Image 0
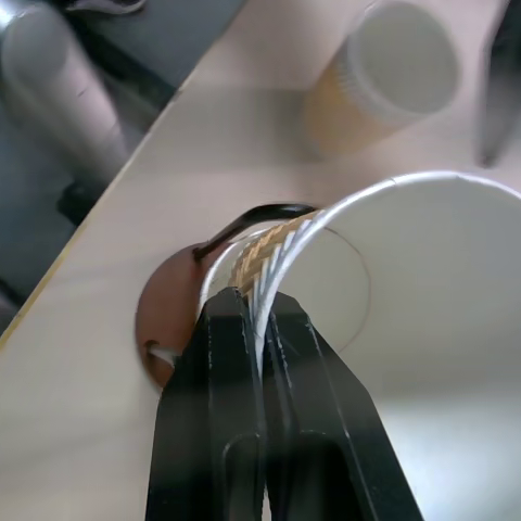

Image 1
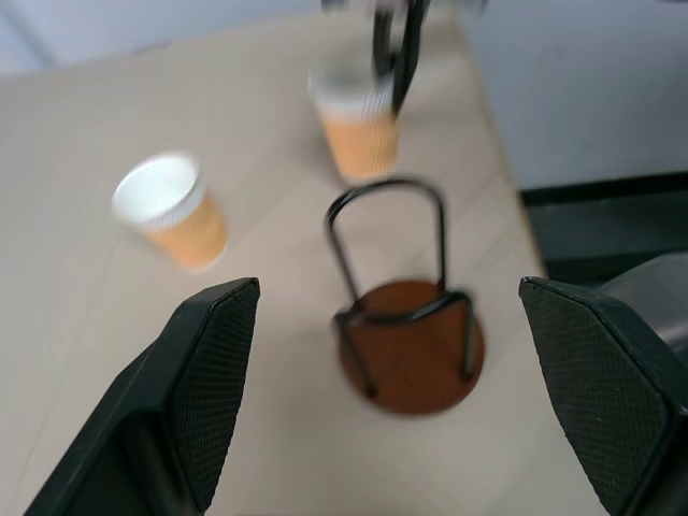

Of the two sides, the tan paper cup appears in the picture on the left.
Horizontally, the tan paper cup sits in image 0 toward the right.
